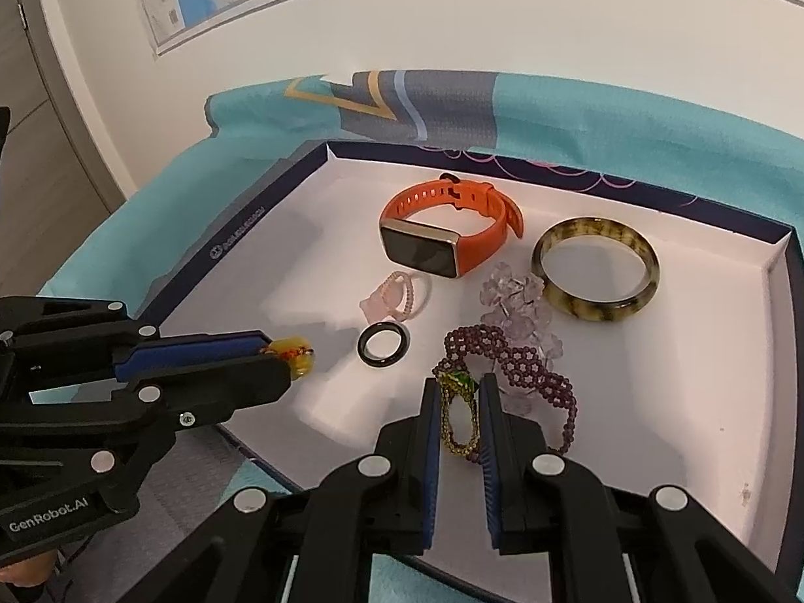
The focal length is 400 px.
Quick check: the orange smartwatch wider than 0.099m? No.
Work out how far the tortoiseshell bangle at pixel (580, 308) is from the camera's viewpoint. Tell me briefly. Roughly 0.162m from the viewpoint.
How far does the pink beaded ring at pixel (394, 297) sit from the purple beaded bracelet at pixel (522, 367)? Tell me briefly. Straight line: 0.075m.
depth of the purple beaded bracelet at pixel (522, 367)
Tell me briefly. Roughly 0.137m from the viewpoint.
